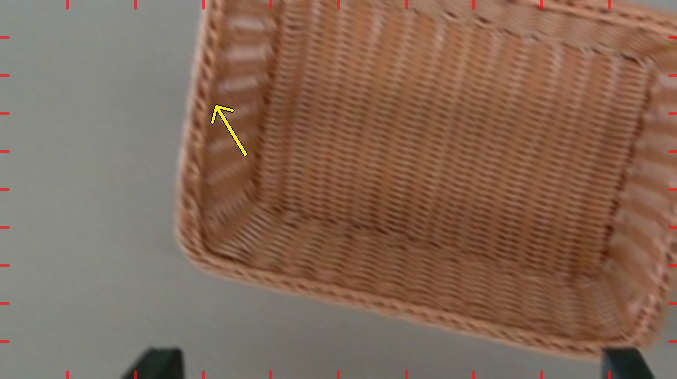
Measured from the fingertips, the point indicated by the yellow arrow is 35.0 centimetres away.
